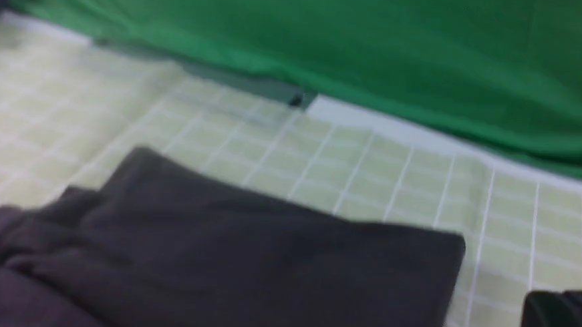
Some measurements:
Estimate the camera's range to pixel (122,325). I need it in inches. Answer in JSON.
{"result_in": 16.4}
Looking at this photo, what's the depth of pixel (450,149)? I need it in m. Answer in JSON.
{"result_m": 0.709}
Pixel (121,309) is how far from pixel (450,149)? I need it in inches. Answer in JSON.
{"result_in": 17.1}
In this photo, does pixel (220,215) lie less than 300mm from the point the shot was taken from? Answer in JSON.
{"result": false}
